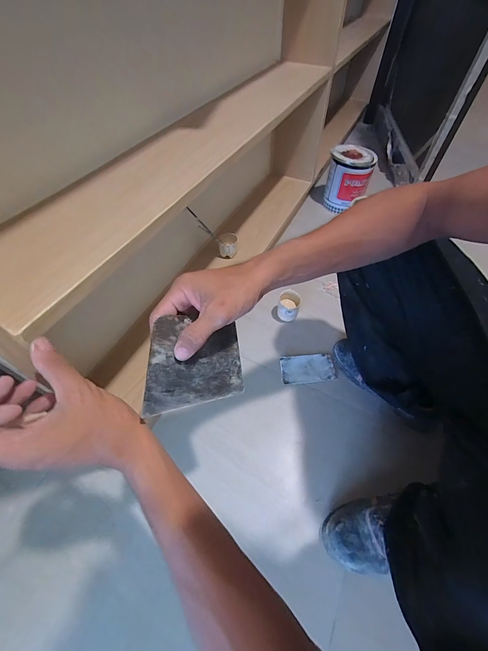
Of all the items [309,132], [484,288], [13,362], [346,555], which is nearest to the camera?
[13,362]

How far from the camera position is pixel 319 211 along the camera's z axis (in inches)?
45.11

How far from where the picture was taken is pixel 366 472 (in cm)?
58.9

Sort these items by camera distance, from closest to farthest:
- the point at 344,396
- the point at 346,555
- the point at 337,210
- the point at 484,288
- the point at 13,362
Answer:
the point at 13,362
the point at 484,288
the point at 346,555
the point at 344,396
the point at 337,210

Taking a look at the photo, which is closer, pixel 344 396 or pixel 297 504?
pixel 297 504

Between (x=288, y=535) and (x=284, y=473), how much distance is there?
0.102 metres

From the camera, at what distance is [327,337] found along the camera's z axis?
775mm

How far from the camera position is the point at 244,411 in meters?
0.673

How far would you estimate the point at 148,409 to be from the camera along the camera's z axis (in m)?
0.272

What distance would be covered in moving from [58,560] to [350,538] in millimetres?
521

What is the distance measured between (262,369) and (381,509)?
36.9 centimetres

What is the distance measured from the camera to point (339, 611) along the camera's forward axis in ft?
1.608

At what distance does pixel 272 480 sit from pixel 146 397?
0.439 meters

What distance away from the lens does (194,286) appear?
281 millimetres

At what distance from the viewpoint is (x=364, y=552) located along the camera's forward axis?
0.484 metres

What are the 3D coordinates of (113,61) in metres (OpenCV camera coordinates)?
(-0.373, -0.763, 0.768)

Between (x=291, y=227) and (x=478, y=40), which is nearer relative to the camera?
(x=291, y=227)

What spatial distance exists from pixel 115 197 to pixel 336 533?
64.4 centimetres

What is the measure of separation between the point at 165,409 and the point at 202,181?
1.053 ft

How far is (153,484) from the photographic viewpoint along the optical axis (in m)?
0.254

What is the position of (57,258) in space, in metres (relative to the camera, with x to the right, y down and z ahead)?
(-0.210, -0.078, 0.321)

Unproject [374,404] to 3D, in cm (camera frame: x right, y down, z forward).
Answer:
(32.0, 18.7, 67.3)
